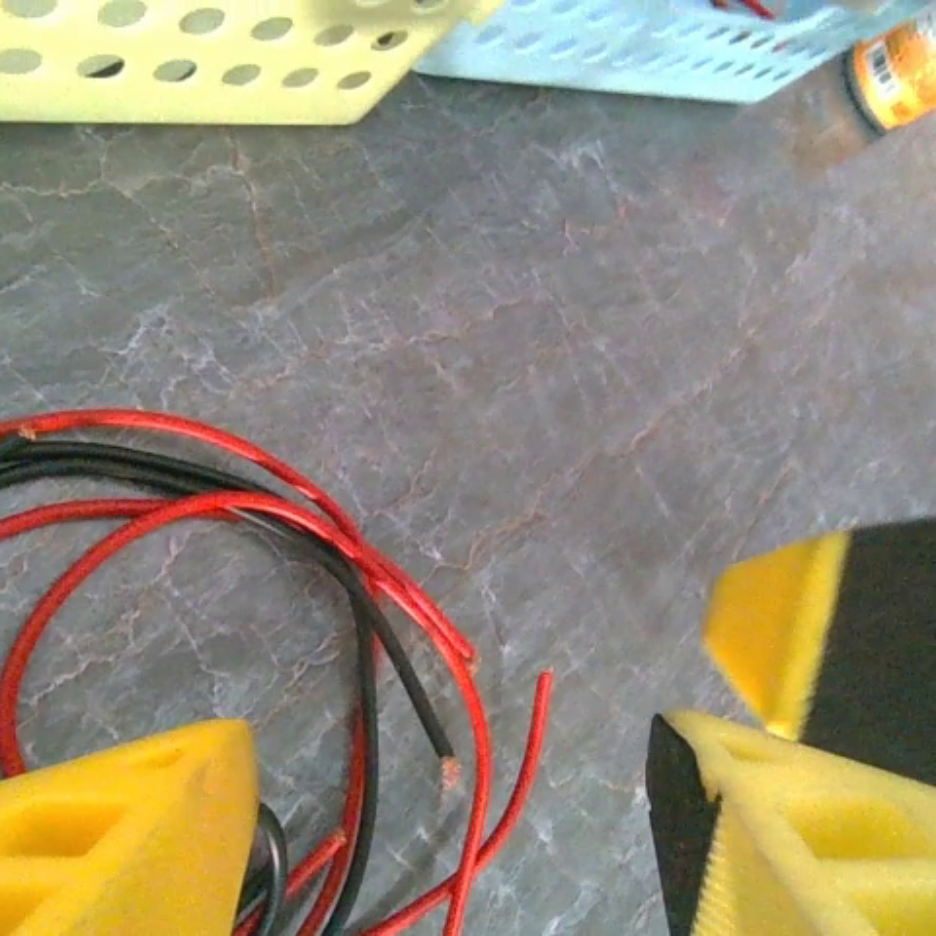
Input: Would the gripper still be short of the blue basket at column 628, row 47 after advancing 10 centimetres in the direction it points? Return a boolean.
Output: True
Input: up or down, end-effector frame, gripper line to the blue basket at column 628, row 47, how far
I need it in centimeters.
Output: up: 8.7
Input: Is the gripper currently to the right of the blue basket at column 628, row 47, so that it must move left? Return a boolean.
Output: False
